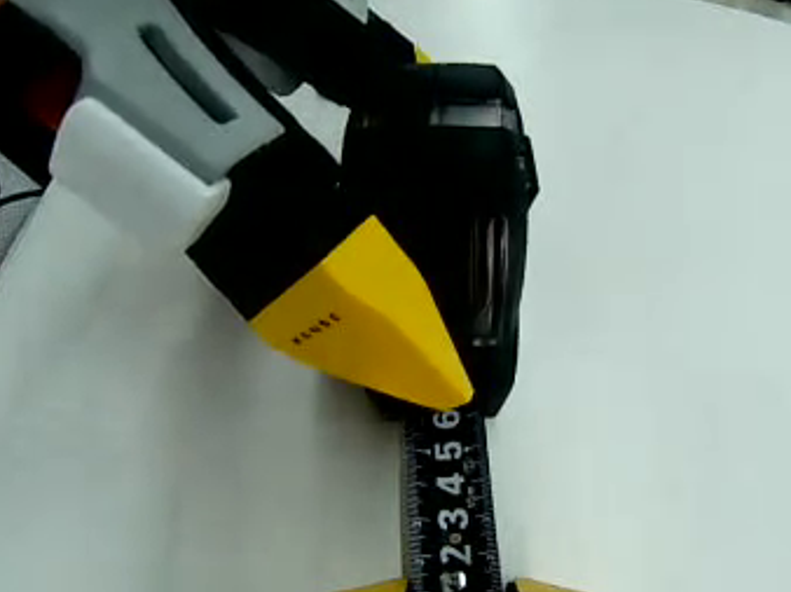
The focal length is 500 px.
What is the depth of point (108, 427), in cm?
15.0
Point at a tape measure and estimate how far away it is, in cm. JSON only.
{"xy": [455, 579], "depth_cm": 11.1}
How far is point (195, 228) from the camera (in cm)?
7.0
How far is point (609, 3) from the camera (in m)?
0.358
